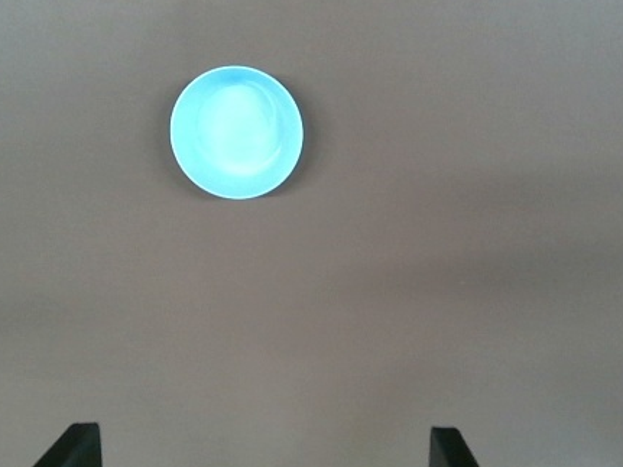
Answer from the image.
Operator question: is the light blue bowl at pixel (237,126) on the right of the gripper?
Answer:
no
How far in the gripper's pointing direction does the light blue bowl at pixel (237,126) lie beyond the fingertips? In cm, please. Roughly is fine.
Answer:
40
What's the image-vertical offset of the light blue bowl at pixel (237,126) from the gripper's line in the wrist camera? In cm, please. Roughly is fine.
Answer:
up by 12
